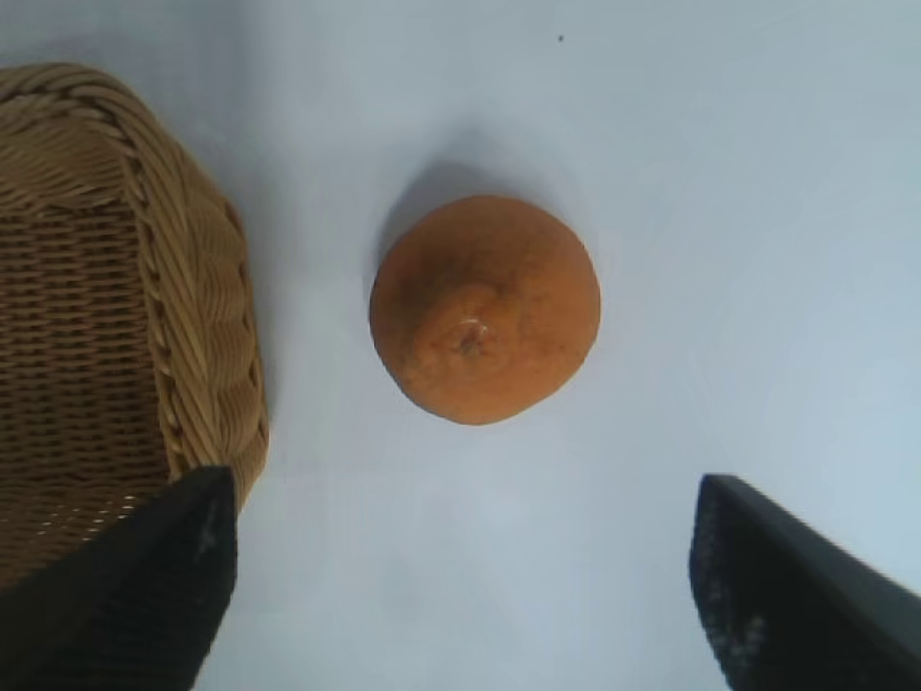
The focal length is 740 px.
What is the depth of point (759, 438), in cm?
28.4
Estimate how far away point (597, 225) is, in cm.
28.4
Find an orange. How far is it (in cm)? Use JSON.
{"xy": [484, 308], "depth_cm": 22.6}
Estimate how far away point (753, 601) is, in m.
0.101
